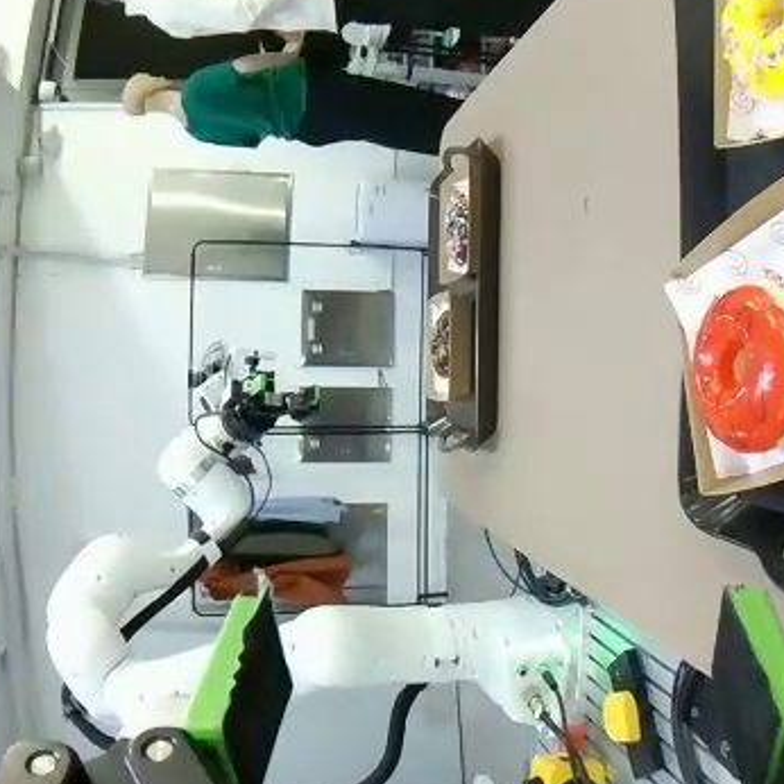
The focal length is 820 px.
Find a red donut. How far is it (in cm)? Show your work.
Pixel: (757, 359)
Edges: (754, 284), (754, 452)
Span in the image = 452 - 284 = 168 px
Actual span: about 8.8 cm
Depth = focal length * actual span / span in the image = 820 * 8.8 / 168 = 43.0 cm
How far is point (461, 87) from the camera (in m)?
3.280
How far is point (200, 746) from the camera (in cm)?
9.1
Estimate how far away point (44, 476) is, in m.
3.947
